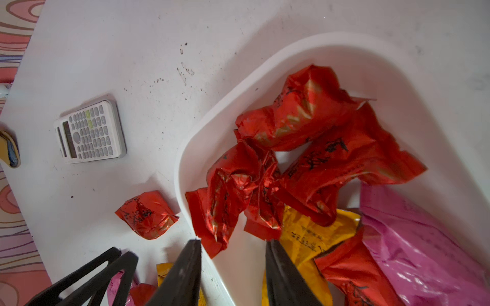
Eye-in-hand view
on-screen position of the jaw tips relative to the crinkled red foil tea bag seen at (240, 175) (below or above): below
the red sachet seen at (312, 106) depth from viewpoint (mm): 105
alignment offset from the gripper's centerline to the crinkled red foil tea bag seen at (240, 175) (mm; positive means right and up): [+1, +15]
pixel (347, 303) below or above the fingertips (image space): below
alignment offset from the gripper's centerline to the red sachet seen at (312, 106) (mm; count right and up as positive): [+44, +65]
